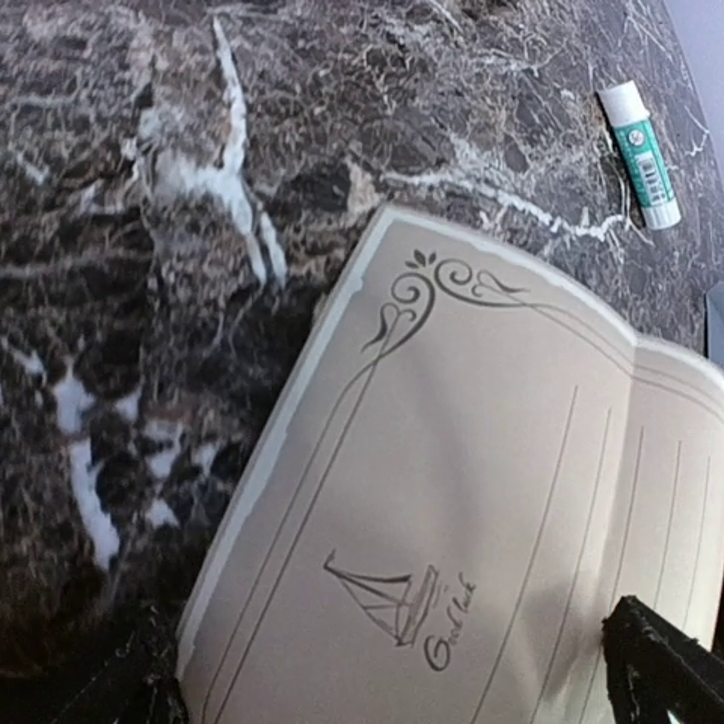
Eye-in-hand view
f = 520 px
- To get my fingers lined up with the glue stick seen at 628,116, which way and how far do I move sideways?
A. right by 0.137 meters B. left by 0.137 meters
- A. right by 0.137 meters
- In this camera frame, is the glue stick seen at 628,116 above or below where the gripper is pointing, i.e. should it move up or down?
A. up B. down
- A. up
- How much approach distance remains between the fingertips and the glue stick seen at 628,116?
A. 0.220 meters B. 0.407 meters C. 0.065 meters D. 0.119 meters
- A. 0.220 meters
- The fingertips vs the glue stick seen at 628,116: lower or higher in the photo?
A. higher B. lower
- B. lower
